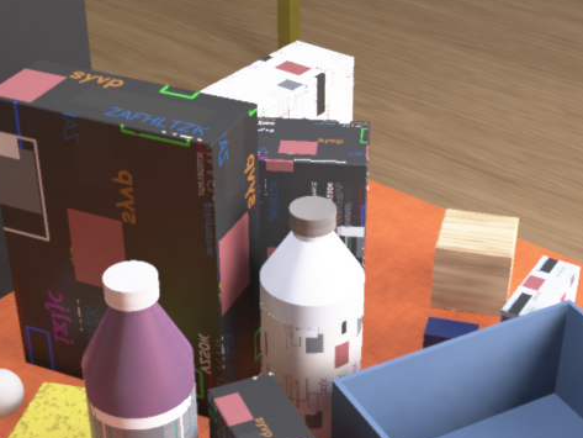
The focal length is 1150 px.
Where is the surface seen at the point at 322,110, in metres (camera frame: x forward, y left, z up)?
(0.960, -0.026, 0.090)

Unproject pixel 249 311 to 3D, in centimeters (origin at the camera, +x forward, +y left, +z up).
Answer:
(80.9, 3.0, -6.5)

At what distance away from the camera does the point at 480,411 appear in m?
0.802

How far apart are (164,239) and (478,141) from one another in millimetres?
1804

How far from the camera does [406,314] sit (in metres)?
0.922

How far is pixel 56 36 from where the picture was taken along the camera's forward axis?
4.211ft

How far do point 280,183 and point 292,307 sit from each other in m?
0.102

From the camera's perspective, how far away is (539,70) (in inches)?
109.73

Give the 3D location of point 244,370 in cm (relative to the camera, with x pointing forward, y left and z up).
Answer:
(82.5, 3.4, -10.9)

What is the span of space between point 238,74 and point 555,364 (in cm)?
34.5

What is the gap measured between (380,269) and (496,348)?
0.214m

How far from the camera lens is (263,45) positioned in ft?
9.572

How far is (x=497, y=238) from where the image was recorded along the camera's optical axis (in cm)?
90.5

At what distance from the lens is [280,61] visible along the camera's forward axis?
96.7 centimetres

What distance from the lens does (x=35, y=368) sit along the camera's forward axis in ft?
2.834

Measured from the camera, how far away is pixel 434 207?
106.3cm
